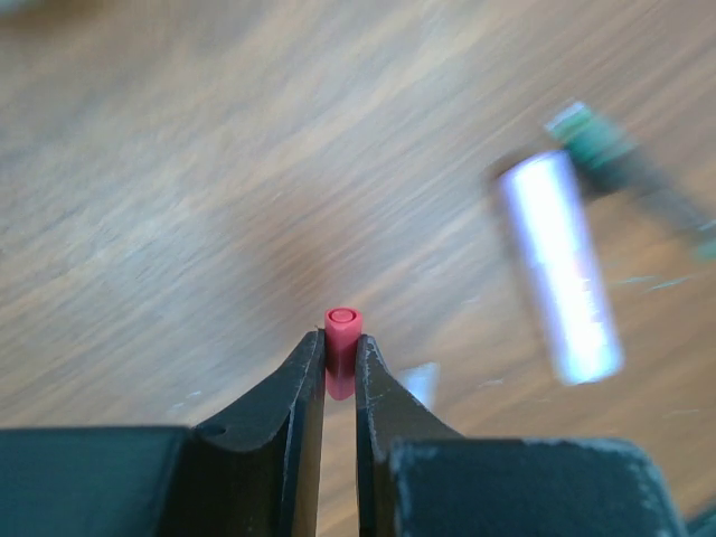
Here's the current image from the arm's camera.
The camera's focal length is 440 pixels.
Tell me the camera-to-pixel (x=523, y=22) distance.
195 millimeters

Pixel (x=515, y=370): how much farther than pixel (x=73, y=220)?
44 millimeters

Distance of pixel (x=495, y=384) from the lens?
229 millimeters

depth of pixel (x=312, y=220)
199 millimeters

